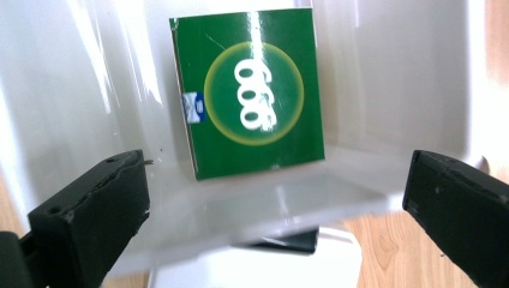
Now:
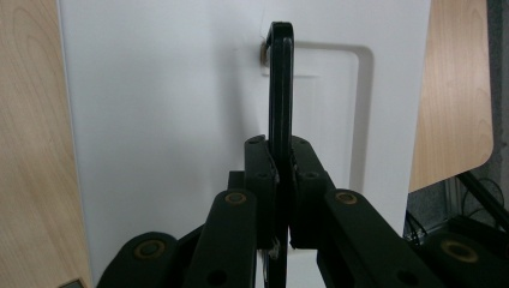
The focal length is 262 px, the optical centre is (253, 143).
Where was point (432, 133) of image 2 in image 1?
out of view
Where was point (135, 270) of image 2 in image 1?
on the gripper
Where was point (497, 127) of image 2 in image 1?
out of view
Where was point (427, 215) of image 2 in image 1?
out of view
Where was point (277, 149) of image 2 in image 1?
moved
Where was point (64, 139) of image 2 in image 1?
out of view
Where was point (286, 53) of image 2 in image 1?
moved
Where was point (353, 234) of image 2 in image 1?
on the gripper
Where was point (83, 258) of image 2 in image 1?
out of view
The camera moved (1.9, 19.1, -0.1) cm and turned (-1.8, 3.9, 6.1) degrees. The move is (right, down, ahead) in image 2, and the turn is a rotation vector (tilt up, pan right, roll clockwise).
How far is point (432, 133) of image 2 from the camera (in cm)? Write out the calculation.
Match in image 1: out of view, so can't triangulate
Depth ≈ 31.9 cm
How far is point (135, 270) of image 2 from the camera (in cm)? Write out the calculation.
Match in image 1: it moves with the camera, so can't triangulate
Depth ≈ 5.1 cm
